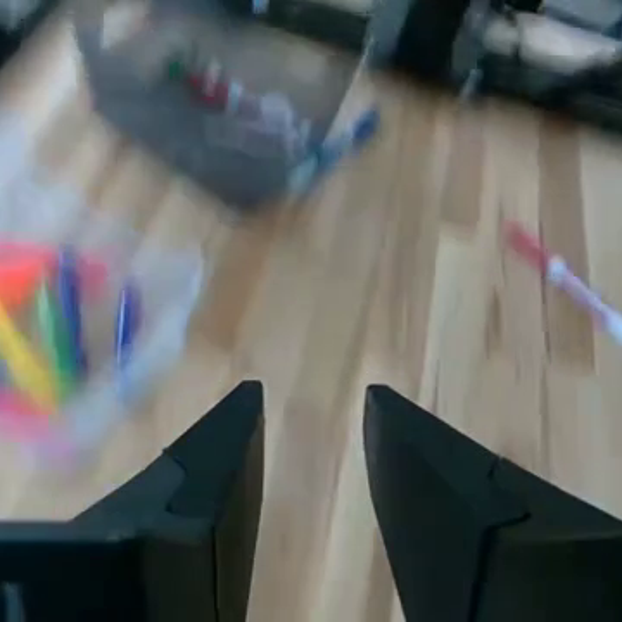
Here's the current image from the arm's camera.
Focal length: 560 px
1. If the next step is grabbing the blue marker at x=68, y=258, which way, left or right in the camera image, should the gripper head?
left
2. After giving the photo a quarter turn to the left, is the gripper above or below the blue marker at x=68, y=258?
above
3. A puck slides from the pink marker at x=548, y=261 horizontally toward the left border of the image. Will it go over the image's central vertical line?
yes
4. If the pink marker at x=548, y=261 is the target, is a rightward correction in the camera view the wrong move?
no
